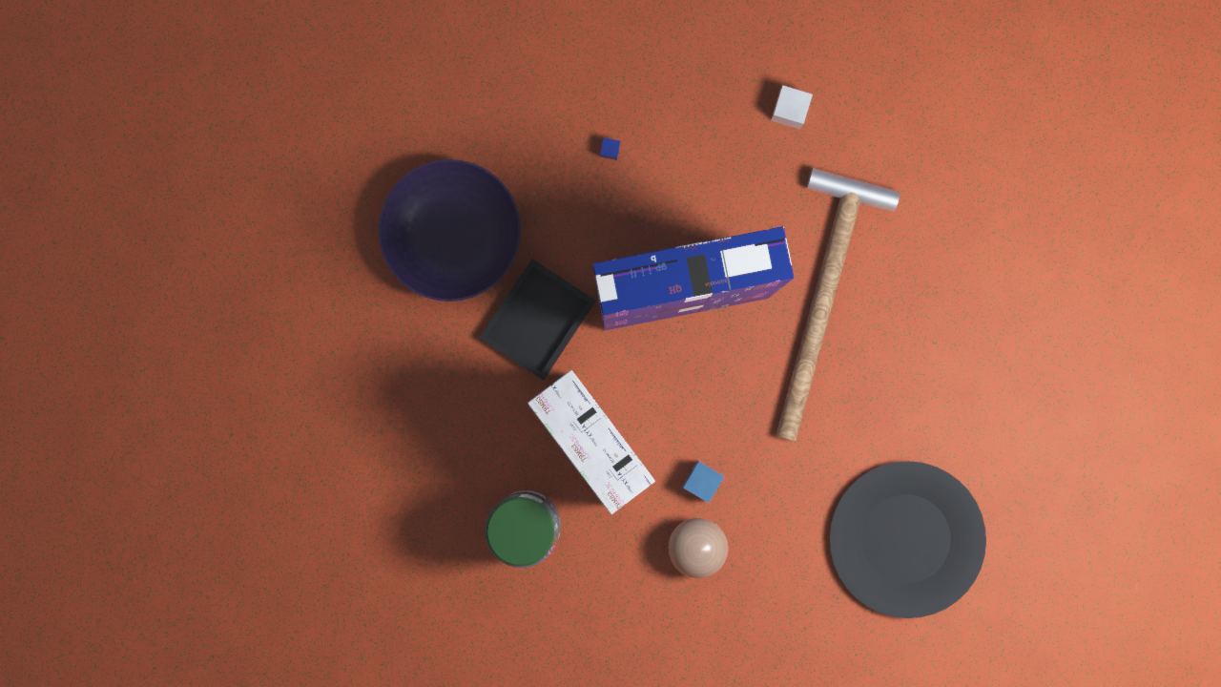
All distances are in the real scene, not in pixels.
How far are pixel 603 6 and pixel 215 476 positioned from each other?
74.9 centimetres

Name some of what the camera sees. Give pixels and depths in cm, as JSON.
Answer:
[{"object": "hammer", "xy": [828, 282], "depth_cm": 202.5}, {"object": "block", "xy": [703, 481], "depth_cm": 200.2}]

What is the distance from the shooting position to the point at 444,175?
6.684 ft

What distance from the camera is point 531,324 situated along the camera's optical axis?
2.05 meters

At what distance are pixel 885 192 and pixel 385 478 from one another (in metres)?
0.70

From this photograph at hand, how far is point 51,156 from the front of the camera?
2.06 meters

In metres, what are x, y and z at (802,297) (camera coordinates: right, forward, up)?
(0.236, 2.049, 0.057)

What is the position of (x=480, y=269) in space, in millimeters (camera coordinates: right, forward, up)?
(-159, 2042, 90)

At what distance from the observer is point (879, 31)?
206.5 centimetres

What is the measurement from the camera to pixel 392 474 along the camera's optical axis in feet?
6.70

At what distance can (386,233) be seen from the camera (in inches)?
79.77

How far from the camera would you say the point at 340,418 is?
2.04m

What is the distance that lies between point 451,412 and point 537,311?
0.532 ft

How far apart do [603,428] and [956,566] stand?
0.50m

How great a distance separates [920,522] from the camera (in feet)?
6.67
